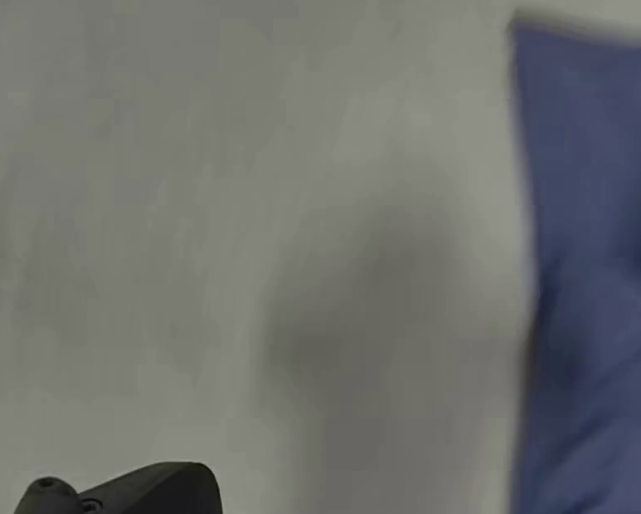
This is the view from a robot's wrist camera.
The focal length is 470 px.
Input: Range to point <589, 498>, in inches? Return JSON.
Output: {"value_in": 7.5}
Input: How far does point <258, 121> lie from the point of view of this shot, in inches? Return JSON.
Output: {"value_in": 12.3}
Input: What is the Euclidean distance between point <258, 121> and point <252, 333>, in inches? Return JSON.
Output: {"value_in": 5.6}
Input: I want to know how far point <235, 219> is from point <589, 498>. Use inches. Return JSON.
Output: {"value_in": 9.9}
